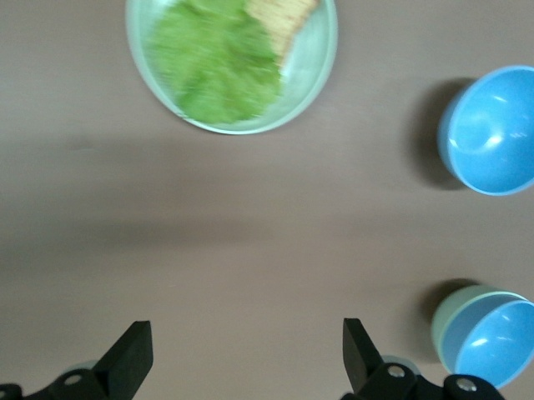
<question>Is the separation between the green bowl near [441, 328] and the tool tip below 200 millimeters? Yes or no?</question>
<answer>no</answer>
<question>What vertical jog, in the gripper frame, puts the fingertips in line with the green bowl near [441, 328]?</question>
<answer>down 114 millimeters</answer>
